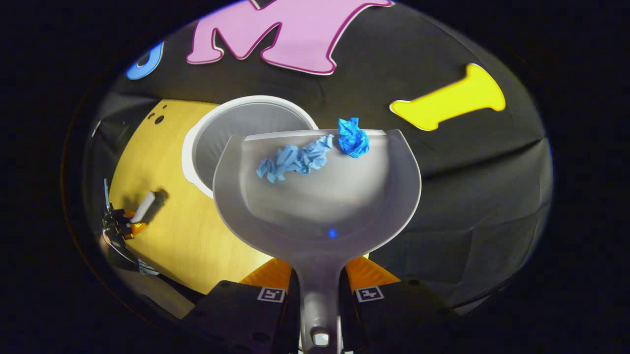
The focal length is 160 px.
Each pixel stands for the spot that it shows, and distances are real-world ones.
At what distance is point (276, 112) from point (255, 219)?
0.813 feet

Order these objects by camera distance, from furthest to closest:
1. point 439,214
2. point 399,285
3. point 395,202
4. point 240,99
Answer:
point 439,214, point 240,99, point 395,202, point 399,285

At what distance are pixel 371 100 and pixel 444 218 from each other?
0.631 meters

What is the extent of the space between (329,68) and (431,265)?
37.36 inches

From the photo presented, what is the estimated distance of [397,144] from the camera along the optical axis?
162 mm

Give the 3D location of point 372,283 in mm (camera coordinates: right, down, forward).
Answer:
(36, 74, 75)

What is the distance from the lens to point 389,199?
154mm

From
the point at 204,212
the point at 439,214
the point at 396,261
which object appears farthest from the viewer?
the point at 396,261

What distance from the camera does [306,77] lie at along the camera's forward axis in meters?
0.263

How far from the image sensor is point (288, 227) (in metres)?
0.152

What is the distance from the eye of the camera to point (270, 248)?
11.9cm

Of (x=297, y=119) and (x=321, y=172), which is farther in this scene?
(x=297, y=119)

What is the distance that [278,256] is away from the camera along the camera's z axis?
4.30 inches

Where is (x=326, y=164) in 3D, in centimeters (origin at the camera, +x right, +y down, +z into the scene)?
(1.1, -2.0, 17.1)

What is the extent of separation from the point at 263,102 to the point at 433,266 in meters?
0.984

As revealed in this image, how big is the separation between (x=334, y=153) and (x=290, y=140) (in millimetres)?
54

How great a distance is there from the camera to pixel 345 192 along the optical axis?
0.163m

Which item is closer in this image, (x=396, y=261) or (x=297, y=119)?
(x=297, y=119)

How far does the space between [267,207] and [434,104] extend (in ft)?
1.234

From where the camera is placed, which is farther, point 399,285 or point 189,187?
point 189,187

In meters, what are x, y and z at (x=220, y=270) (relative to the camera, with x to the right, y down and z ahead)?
(-0.267, 0.286, 0.314)

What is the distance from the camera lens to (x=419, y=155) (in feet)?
1.532

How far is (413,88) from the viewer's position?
212 millimetres
